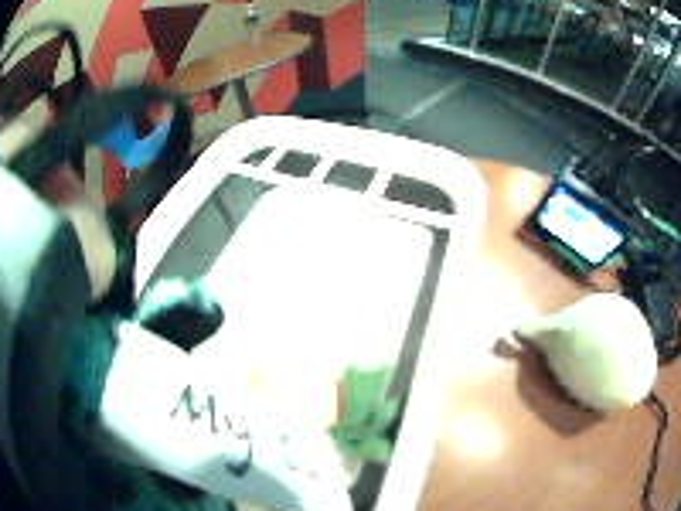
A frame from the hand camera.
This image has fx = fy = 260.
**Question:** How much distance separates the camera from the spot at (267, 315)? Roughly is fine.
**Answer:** Estimated at 10 in.

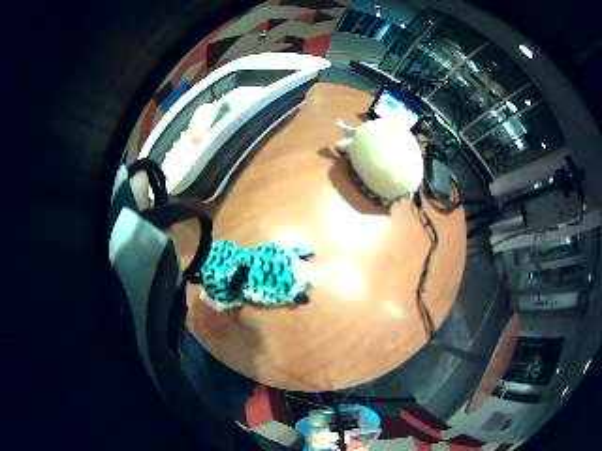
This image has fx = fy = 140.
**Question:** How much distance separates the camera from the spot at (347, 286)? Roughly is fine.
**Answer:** Estimated at 8 in.

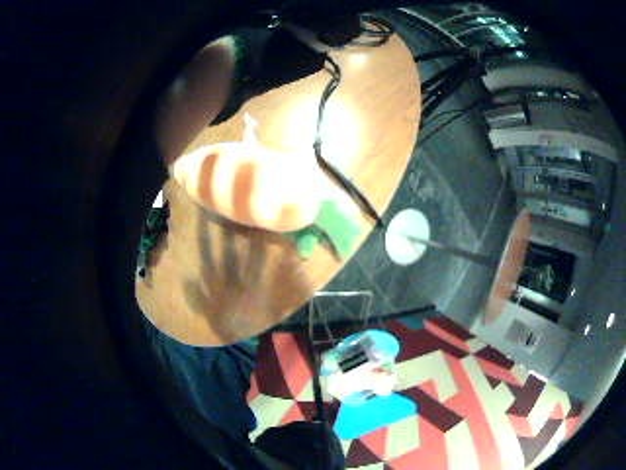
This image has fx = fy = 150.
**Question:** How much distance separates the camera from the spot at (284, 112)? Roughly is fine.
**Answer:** Estimated at 5 in.

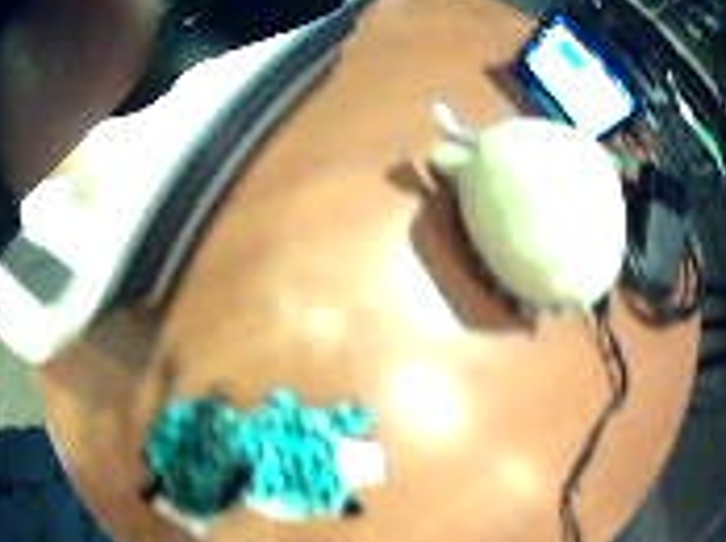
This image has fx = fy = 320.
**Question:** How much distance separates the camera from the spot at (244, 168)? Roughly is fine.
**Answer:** Estimated at 10 in.

